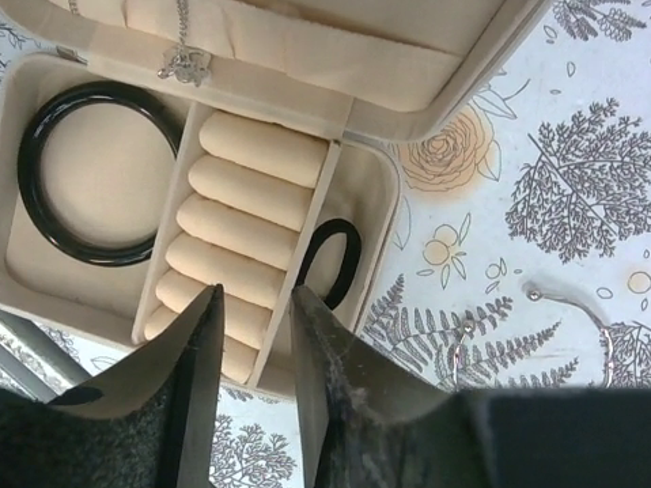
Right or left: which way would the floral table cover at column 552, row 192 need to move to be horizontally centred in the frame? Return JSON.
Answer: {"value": "left"}
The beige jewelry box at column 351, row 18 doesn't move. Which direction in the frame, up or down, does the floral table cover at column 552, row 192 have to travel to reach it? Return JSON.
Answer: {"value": "up"}
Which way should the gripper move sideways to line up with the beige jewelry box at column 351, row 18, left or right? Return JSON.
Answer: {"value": "right"}
